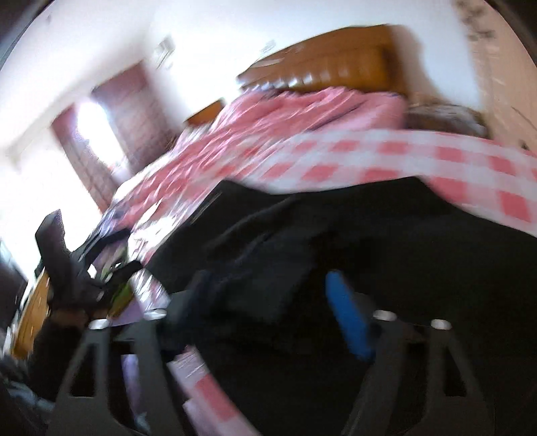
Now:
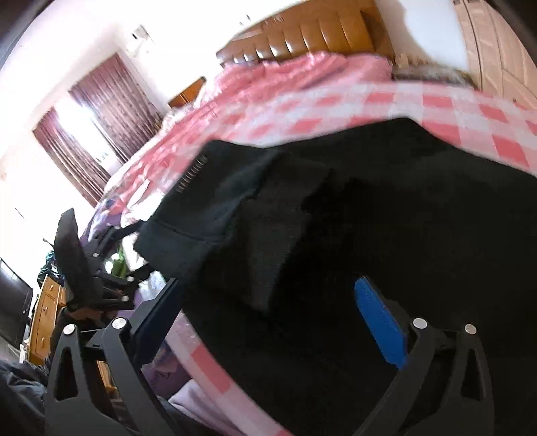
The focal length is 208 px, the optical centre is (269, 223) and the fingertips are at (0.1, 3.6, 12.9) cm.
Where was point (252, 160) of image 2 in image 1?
[263, 206]
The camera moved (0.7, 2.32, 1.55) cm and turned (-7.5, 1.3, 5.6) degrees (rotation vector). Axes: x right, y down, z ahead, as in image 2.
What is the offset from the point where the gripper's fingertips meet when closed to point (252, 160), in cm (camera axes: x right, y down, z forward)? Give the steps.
Match in image 1: (263, 206)
Lens distortion: too large to triangulate
Depth by eye ≈ 22.4 cm
Right of the camera ≈ -1.8 cm
Down from the camera ≈ -7.0 cm
Offset = (right, down, depth) - fingertips = (-1.8, -7.0, 22.4) - (0.1, 3.6, 12.9) = (-1.9, -10.6, 9.5) cm
Would the fingertips close on that exact spot? no
